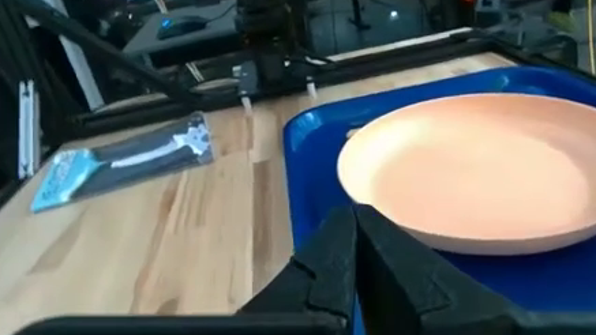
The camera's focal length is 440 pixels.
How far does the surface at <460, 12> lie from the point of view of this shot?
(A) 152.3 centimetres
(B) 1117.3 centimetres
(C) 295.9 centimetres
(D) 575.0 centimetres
(C) 295.9 centimetres
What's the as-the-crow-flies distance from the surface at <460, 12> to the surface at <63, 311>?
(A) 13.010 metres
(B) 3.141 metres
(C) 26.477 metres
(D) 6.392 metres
(B) 3.141 metres
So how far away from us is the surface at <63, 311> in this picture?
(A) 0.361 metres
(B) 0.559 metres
(A) 0.361 metres
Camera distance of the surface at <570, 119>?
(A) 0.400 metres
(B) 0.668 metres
(A) 0.400 metres
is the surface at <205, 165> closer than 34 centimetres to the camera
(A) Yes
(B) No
(B) No
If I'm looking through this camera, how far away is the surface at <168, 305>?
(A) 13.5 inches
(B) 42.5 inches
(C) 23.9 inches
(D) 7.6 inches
(A) 13.5 inches
